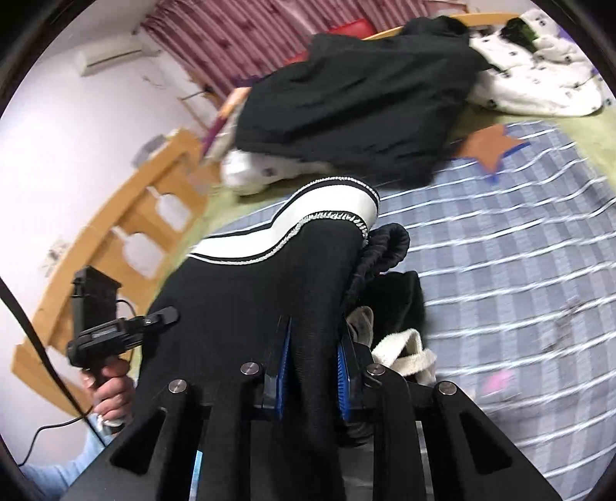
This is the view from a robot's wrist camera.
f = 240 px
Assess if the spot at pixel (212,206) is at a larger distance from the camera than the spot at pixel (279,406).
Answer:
yes
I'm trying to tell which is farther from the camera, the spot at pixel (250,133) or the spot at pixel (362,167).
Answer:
the spot at pixel (250,133)
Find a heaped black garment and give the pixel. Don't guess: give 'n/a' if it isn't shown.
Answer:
(347,104)
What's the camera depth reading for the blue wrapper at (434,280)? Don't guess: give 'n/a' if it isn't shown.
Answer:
n/a
